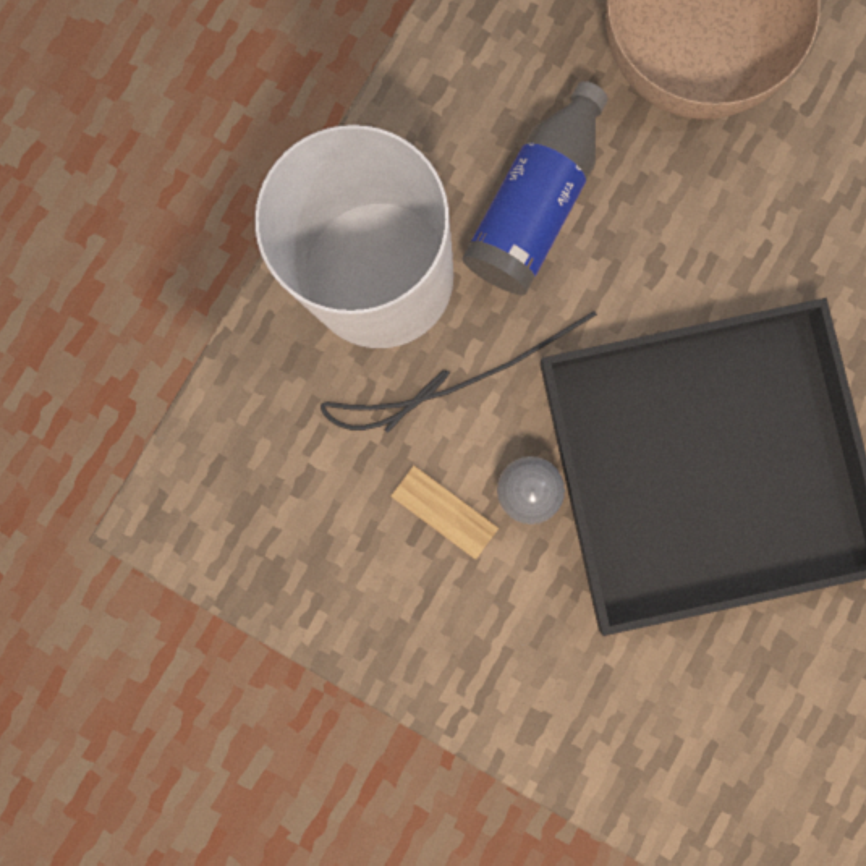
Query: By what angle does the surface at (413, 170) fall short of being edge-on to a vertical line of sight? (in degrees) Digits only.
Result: 1
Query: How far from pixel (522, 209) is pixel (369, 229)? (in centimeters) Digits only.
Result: 14.5
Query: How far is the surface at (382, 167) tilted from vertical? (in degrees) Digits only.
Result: 1
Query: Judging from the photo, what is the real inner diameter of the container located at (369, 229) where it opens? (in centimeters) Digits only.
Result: 13.4
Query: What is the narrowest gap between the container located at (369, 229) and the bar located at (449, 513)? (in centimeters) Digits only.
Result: 10.7
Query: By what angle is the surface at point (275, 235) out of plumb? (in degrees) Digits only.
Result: 1
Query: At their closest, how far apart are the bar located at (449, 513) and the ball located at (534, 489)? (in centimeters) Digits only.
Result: 2.0
